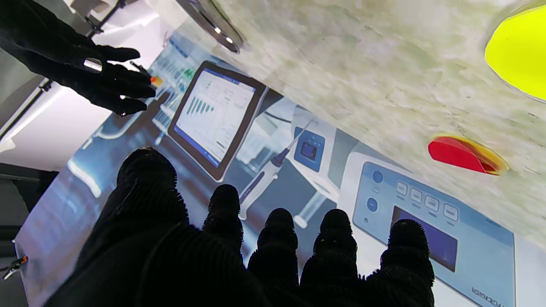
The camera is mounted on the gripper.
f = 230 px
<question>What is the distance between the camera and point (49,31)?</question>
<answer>0.220 meters.</answer>
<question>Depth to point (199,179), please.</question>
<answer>0.781 meters.</answer>
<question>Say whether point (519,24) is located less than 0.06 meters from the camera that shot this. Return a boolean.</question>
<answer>False</answer>
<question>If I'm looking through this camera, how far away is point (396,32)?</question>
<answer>0.191 meters.</answer>
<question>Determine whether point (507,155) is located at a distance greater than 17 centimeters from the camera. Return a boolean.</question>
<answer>True</answer>
